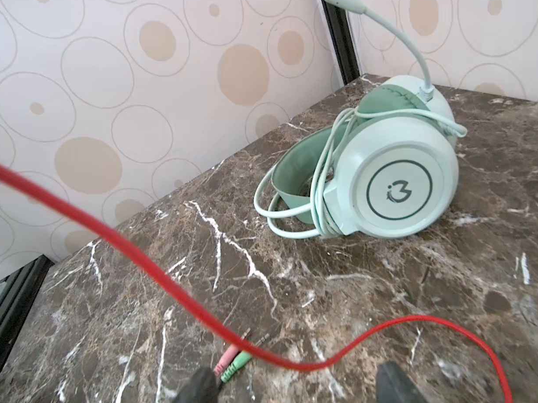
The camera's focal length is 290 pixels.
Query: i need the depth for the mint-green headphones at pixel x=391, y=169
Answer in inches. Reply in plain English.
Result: The range from the camera to the mint-green headphones at pixel x=391, y=169 is 9.0 inches.
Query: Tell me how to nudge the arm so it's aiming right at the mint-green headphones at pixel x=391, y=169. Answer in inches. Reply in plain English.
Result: Aiming the tool tip at the mint-green headphones at pixel x=391, y=169 without moving forward requires 3.0 inches to the right and 0.5 inches up.
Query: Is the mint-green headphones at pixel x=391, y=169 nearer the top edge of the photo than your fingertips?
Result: Yes.
